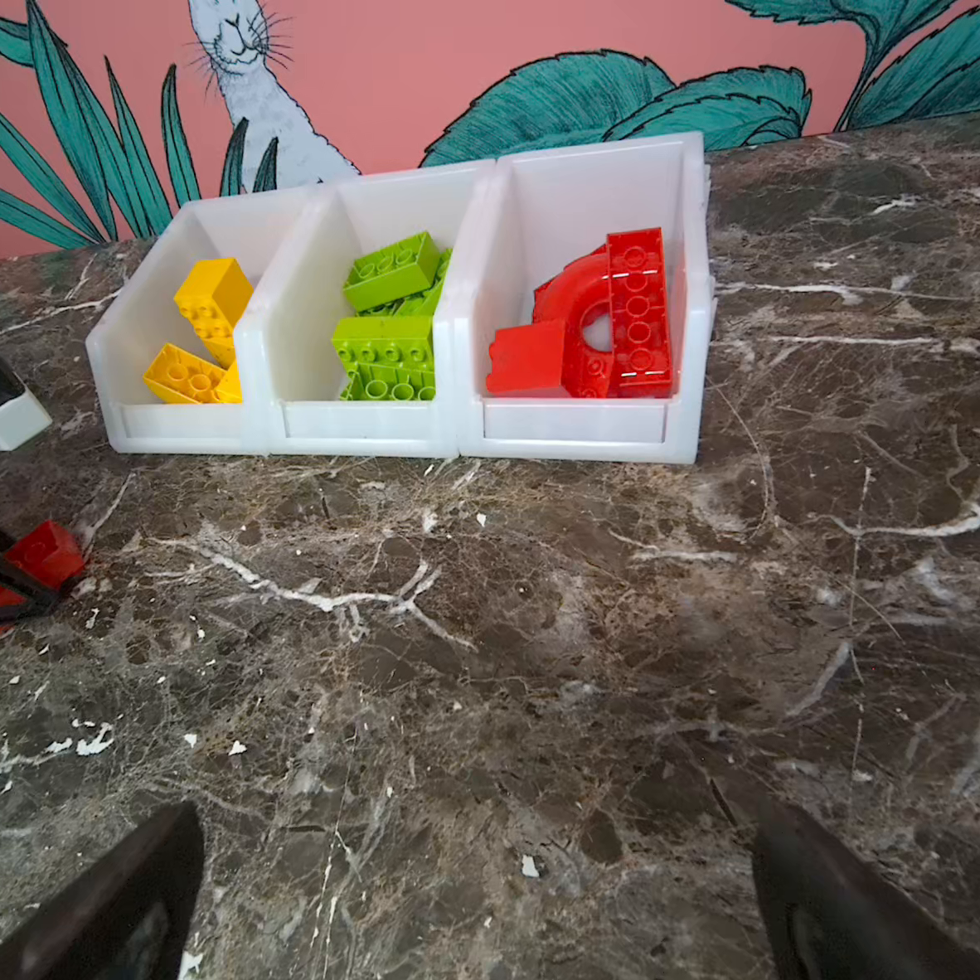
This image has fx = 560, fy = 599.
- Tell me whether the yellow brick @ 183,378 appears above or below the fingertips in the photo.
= above
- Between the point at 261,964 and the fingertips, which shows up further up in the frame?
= the fingertips
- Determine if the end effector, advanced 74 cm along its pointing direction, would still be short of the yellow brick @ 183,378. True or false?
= false
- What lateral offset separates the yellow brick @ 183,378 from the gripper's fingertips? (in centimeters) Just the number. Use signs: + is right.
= -20.3
